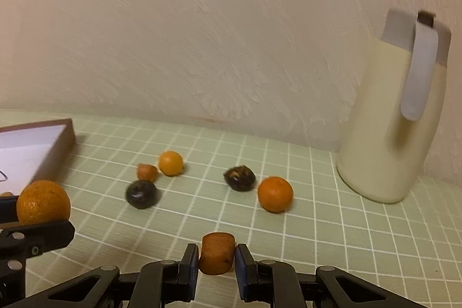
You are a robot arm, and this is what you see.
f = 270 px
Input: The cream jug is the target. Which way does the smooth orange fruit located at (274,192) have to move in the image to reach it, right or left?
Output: Right.
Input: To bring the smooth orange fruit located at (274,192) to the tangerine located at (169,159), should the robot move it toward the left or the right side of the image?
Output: Left.
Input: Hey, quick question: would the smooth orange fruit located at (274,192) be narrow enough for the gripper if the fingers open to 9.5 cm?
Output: Yes.
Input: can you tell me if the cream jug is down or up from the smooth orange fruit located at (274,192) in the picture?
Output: Up.
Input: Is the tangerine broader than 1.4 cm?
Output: Yes.
